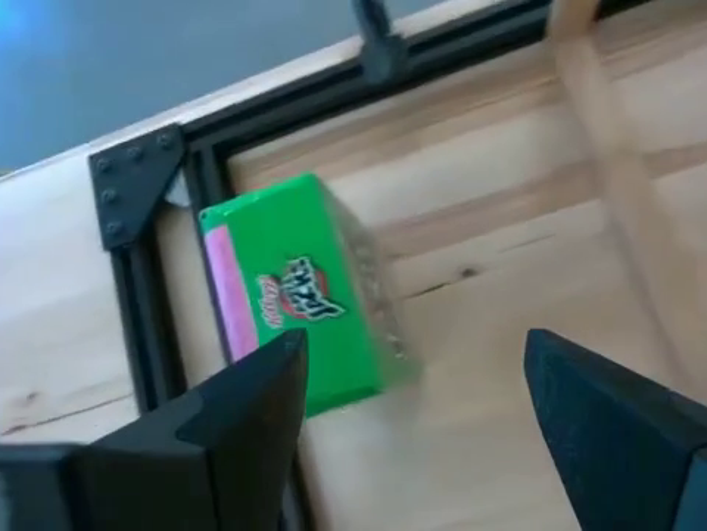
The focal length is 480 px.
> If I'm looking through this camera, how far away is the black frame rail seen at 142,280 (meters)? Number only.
0.280
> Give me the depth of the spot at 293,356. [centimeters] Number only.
9.0
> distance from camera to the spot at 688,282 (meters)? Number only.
0.224
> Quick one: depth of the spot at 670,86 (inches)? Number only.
9.5
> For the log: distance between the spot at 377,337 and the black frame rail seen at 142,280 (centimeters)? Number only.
17.9
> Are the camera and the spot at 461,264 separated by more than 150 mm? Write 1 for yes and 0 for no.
1
